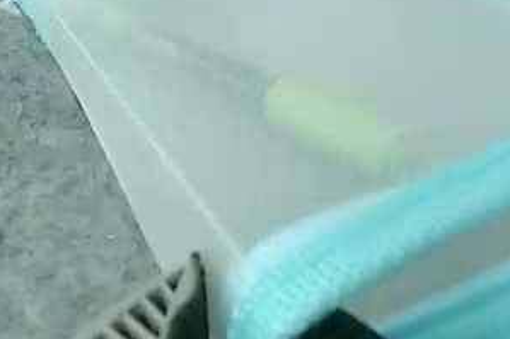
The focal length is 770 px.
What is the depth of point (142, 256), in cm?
21.2
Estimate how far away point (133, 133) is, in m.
0.20
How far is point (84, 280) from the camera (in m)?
0.21
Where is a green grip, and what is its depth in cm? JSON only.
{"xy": [330, 120], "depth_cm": 19.7}
